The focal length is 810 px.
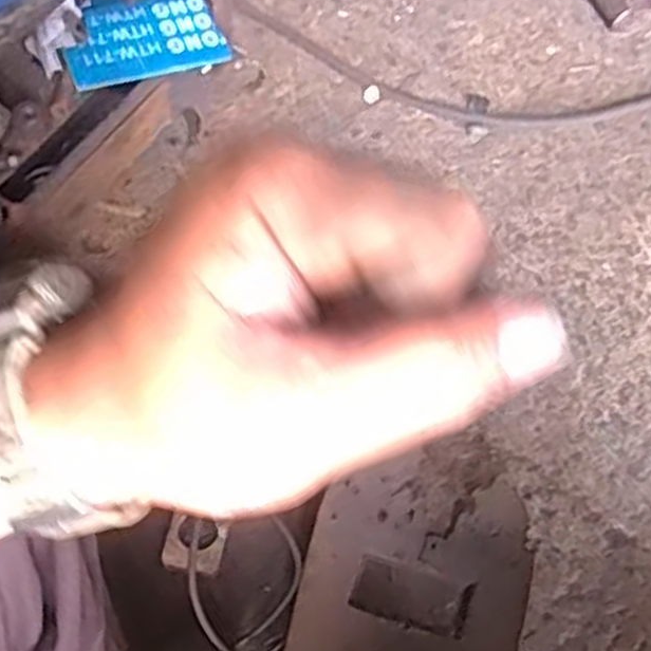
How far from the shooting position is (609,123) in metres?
1.109

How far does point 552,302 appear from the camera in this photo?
0.955 m

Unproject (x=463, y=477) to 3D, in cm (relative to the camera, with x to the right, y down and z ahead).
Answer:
(14.5, 16.0, 84.3)

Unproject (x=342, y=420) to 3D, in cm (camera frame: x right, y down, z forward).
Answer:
(0.4, 2.0, 16.6)

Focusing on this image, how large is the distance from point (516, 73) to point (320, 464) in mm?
1063

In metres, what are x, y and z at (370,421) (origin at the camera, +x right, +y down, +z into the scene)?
(0.009, 0.020, 0.167)

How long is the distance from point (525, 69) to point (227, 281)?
1.071 metres

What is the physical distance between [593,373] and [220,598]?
47.7 centimetres

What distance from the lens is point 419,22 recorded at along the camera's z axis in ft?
3.855

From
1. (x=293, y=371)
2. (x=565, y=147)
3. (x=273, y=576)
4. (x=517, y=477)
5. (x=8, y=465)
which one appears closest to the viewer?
(x=293, y=371)

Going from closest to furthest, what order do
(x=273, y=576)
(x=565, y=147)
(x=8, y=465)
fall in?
1. (x=8, y=465)
2. (x=273, y=576)
3. (x=565, y=147)

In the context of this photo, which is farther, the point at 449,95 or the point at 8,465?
the point at 449,95

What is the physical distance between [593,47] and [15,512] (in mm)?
1159

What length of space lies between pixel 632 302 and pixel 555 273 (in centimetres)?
9.5

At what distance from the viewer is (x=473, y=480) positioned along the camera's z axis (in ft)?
2.762

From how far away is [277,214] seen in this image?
0.167m

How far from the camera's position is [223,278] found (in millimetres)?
170

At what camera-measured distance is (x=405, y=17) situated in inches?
46.44

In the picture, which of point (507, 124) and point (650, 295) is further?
point (507, 124)

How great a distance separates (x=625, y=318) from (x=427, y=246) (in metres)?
0.853

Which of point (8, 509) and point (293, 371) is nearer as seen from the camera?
point (293, 371)

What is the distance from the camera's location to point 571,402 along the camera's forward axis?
0.891m

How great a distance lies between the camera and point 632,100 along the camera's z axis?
1.134m
